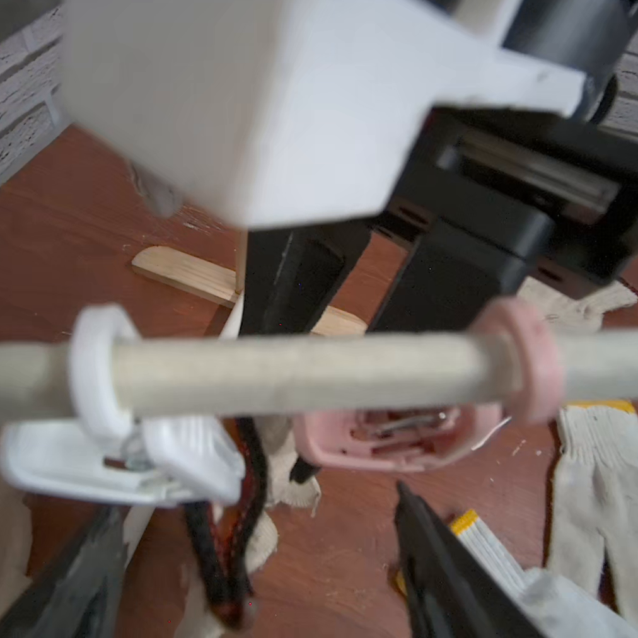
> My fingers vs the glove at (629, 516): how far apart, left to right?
Right: 25.4 cm
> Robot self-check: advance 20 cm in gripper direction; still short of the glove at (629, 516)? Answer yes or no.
No
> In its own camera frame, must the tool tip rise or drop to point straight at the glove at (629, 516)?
Down
